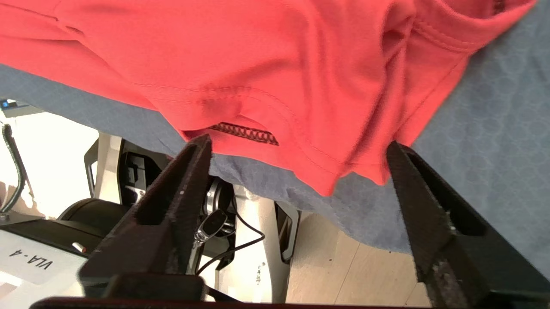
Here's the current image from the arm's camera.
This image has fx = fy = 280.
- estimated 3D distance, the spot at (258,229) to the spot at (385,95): 506 mm
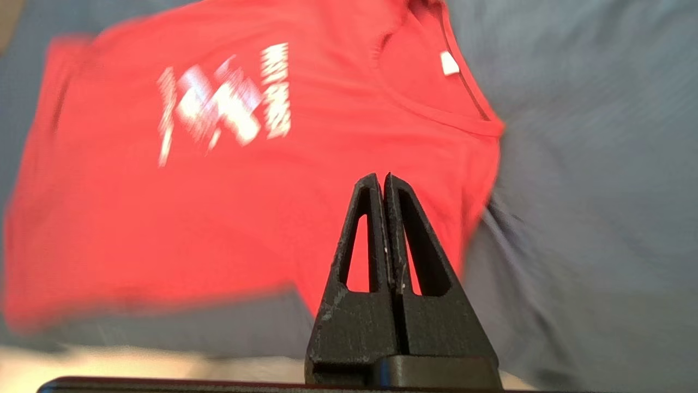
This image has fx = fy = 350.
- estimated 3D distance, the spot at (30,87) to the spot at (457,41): 715 mm
